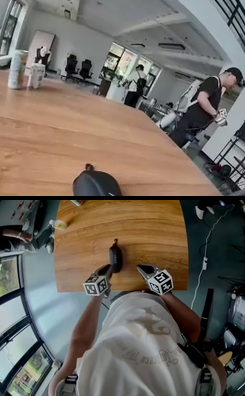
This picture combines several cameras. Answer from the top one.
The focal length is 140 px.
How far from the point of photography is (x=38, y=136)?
27.2 centimetres

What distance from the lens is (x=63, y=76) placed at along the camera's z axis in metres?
5.154

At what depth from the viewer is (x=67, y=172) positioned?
20.7 centimetres

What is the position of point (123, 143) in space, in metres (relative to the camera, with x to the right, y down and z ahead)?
(0.003, 0.137, 0.408)

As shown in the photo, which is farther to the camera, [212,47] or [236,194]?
[212,47]

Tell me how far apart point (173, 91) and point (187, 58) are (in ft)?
4.641

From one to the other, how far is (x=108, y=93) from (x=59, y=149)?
3826mm

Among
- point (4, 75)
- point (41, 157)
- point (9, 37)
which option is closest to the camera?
point (41, 157)

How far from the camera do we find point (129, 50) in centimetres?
529.8

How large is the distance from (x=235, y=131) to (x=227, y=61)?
155.0 centimetres

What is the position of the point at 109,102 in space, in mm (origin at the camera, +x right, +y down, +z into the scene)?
(-75, 28, 827)

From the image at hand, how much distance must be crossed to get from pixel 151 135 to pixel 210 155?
3219mm

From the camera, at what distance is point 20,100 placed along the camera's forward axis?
1.329 feet

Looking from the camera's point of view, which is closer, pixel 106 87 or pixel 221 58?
pixel 221 58

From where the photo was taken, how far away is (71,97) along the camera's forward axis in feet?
2.086

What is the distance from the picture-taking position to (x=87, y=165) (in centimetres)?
24.3

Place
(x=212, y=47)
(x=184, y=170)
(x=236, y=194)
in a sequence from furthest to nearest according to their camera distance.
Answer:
(x=212, y=47) > (x=184, y=170) > (x=236, y=194)

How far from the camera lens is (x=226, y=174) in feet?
7.511

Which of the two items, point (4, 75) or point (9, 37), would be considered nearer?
point (4, 75)

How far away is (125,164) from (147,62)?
17.103ft

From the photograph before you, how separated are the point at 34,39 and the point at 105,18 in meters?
2.652

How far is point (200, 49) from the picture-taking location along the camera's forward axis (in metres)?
3.325

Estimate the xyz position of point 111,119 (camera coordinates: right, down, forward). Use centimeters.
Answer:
(-4.6, 8.8, 57.4)
